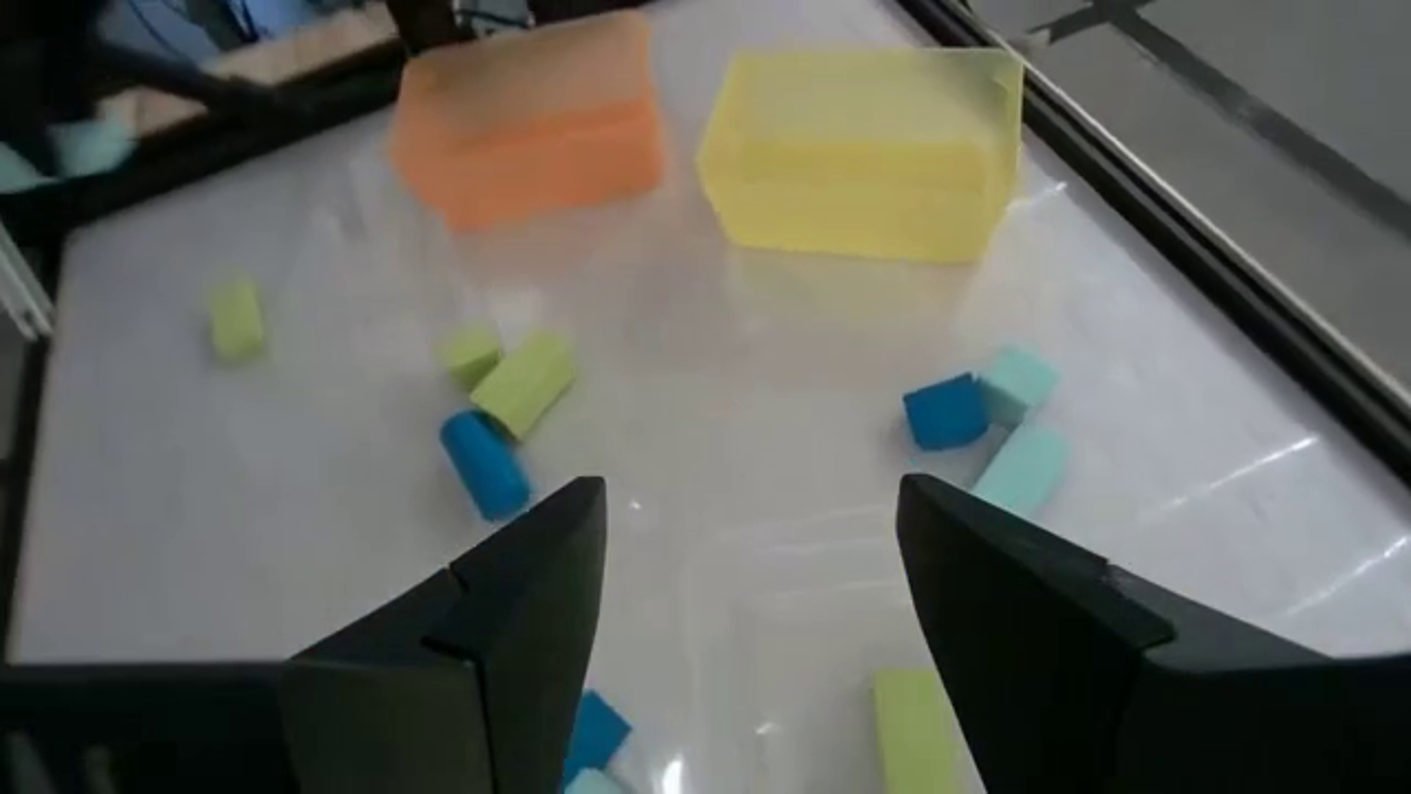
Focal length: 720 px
Measured from the camera, the closer of the translucent orange bin near (536, 87) and the yellow-green block near (521, 387) is the yellow-green block.
The yellow bin near (860, 151) measures 18.5 cm across.
Judging from the image, the yellow-green block near (521, 387) is about 6.1 cm long.
Edge to edge, the blue block near (949, 417) spans 3.9 cm.
